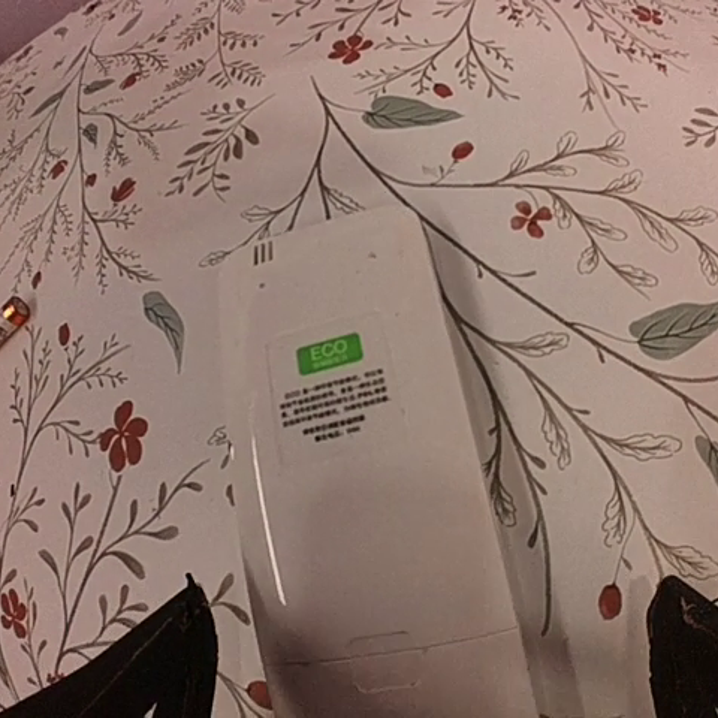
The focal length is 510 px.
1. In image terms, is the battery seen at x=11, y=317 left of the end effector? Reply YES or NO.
YES
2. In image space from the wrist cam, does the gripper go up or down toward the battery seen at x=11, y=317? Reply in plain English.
The answer is up.
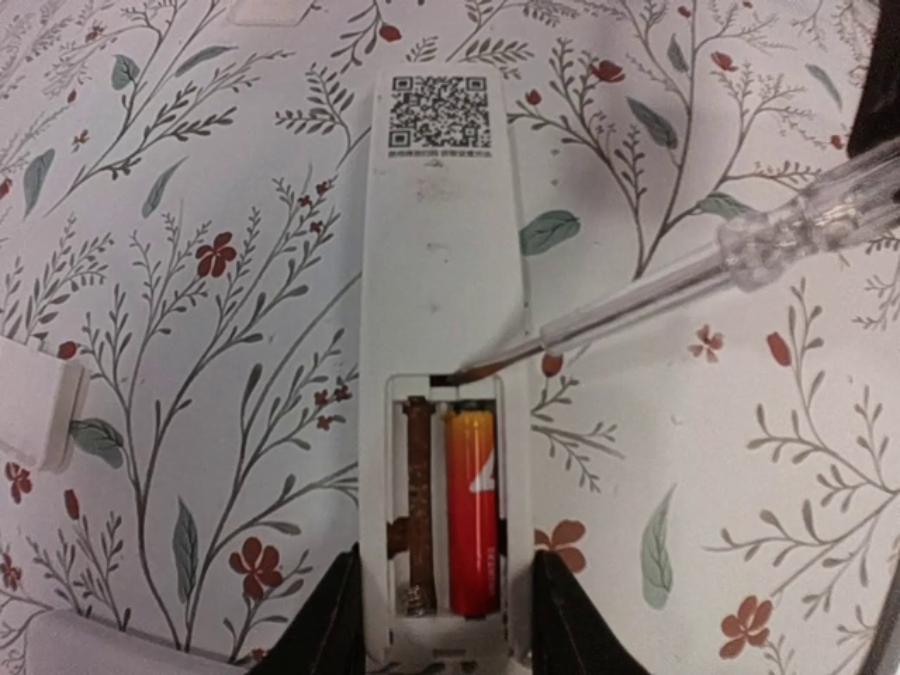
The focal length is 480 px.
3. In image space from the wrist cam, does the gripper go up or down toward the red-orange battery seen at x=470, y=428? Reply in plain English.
The answer is up.
